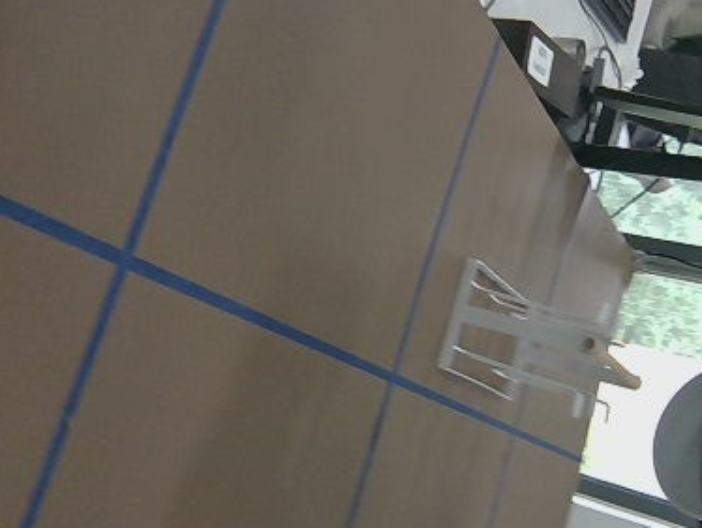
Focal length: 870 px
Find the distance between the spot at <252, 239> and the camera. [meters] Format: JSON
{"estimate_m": 0.67}

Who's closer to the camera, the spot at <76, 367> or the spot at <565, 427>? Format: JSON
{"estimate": "spot at <76, 367>"}

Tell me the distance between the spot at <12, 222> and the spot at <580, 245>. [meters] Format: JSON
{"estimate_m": 1.00}

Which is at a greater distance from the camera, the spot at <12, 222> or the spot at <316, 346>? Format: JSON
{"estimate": "spot at <316, 346>"}

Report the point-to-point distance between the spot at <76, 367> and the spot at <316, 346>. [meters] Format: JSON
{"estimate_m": 0.26}

